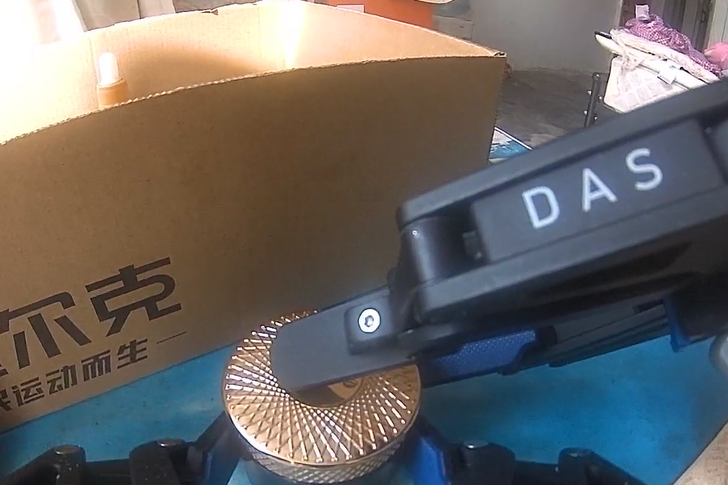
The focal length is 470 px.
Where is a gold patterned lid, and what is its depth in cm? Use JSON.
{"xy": [339, 431], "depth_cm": 11.5}
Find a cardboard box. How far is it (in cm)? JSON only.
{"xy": [33, 272], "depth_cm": 13.0}
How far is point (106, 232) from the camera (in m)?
0.14
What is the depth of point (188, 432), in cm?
17.2
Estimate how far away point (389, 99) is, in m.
0.16
